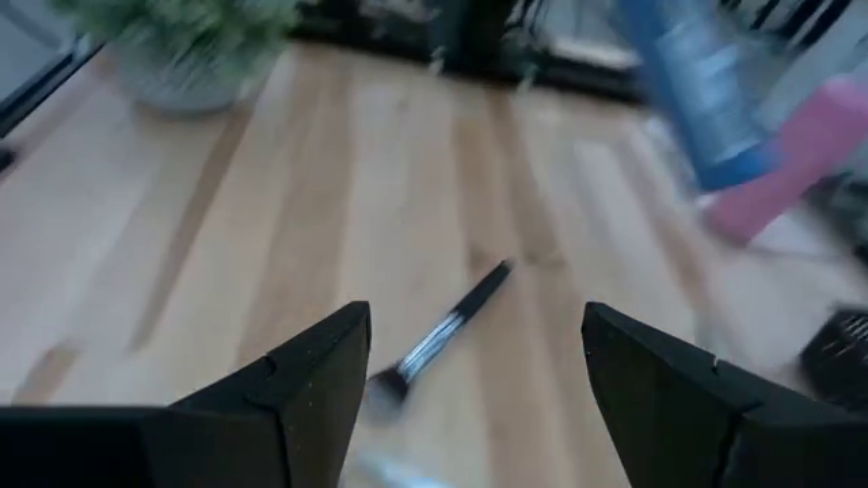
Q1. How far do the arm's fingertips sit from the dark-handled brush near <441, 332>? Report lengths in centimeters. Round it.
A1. 16

